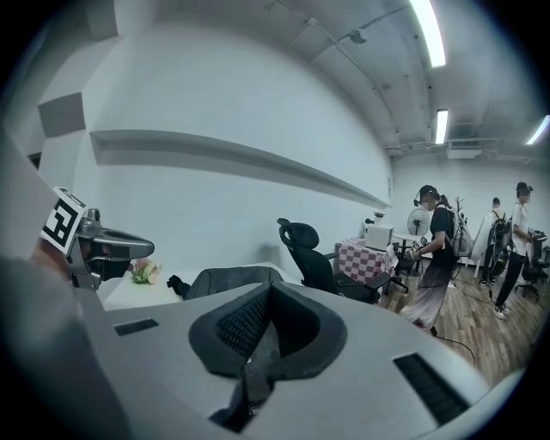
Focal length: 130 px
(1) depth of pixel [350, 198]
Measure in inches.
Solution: From the lens, pixel [350, 198] is about 69.5 in away.
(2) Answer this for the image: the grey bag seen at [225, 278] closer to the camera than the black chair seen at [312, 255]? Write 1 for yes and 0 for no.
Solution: 1
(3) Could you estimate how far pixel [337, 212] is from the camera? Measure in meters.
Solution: The camera is separated from pixel [337, 212] by 1.567 m.
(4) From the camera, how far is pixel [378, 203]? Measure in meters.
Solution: From where the picture was taken, pixel [378, 203] is about 2.597 m away.
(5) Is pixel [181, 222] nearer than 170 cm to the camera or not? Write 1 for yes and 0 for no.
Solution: 1
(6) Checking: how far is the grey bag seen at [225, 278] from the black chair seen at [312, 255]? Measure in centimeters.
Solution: The 3D distance between the grey bag seen at [225, 278] and the black chair seen at [312, 255] comes to 41.6 cm.
